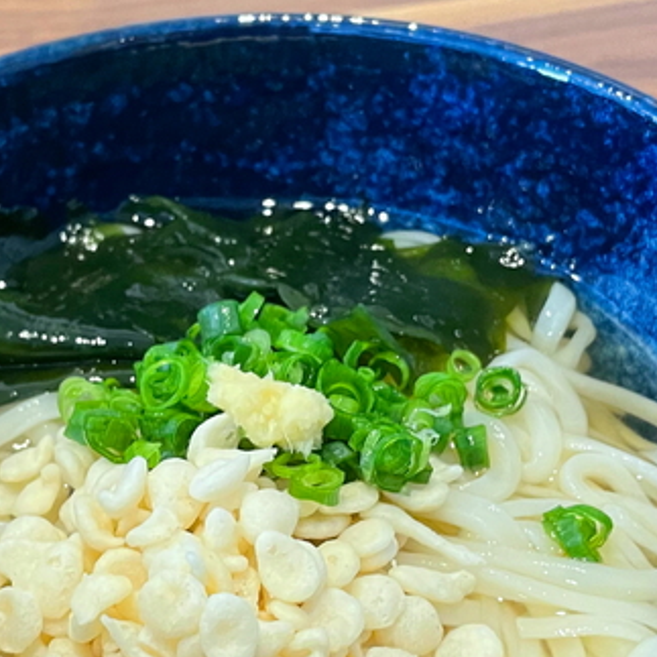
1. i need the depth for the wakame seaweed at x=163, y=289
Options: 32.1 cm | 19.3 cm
32.1 cm
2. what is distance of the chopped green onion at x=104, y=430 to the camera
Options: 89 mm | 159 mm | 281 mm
281 mm
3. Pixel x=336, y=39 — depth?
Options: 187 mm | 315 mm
315 mm
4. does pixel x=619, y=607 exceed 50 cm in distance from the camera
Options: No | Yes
No
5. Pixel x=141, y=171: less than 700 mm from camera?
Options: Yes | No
Yes
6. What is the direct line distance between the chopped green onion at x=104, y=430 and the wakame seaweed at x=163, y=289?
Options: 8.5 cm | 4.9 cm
4.9 cm
